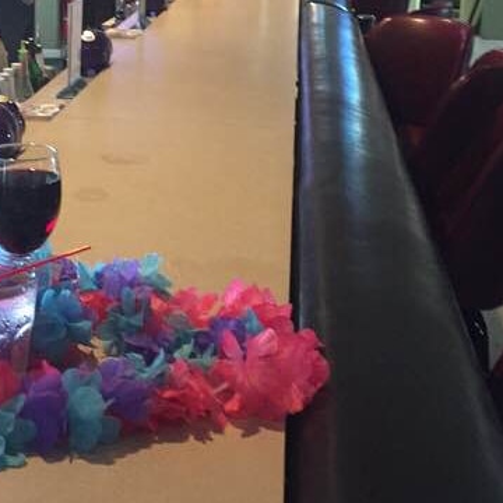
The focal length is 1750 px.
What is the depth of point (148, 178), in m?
2.090
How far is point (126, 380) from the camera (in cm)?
140.4
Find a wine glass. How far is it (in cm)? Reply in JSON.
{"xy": [21, 197], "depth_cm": 163.4}
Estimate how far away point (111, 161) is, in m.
2.173
